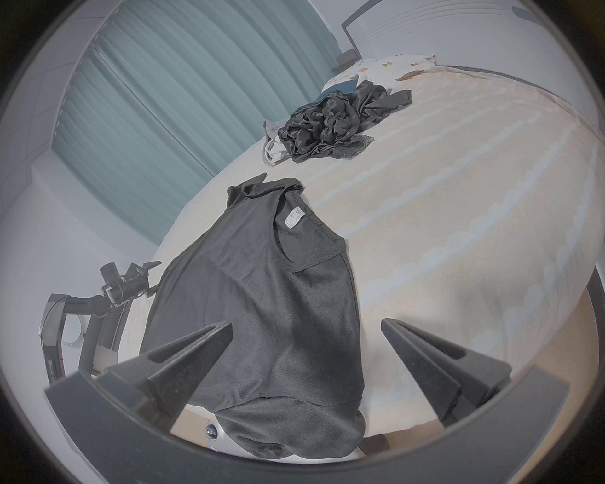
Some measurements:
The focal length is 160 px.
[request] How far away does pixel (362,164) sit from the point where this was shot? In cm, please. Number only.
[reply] 23.9
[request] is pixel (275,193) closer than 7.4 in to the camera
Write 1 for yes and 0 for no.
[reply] 0
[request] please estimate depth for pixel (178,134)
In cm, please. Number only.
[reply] 116.6
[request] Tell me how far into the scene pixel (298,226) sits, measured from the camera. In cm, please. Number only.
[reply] 22.8
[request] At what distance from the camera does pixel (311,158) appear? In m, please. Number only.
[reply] 0.352
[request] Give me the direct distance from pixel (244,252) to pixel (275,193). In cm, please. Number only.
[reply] 13.6
